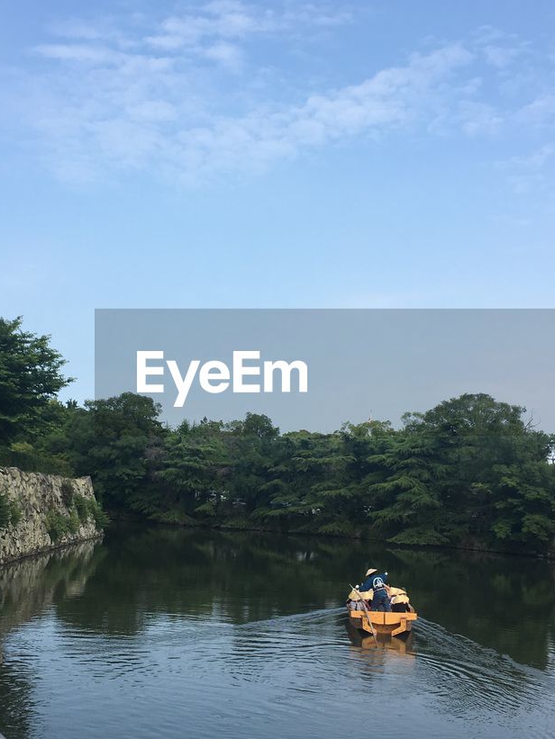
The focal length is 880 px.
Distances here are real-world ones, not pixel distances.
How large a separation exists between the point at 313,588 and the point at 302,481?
94.9 ft

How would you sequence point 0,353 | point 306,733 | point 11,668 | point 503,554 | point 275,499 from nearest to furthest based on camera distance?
point 306,733, point 11,668, point 0,353, point 503,554, point 275,499

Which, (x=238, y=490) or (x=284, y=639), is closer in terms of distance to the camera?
(x=284, y=639)

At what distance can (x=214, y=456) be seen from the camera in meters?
56.5

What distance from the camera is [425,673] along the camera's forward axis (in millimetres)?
14242

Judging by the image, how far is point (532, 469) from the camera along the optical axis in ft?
140

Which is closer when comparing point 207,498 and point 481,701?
point 481,701

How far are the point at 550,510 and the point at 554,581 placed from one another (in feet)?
39.6

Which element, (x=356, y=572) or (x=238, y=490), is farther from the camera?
(x=238, y=490)

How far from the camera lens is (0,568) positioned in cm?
2412

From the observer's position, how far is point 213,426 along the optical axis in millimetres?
71546

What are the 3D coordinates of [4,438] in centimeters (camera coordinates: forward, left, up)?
(3140, 996, -254)

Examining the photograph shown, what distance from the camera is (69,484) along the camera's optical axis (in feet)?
122

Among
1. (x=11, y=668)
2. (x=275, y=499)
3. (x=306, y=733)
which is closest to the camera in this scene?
(x=306, y=733)

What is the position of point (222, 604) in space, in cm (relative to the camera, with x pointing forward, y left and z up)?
(2050, 131, -552)

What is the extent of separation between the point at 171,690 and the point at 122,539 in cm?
2976

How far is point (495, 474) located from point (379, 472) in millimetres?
7397

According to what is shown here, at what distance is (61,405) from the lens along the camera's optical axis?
70.7 metres

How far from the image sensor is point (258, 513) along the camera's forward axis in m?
54.6

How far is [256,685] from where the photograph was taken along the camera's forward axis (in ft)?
41.6

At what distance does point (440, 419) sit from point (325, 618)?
32344mm

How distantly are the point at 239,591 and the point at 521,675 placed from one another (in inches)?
394

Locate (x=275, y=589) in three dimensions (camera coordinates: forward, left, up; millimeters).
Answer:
(24022, 73, -6028)
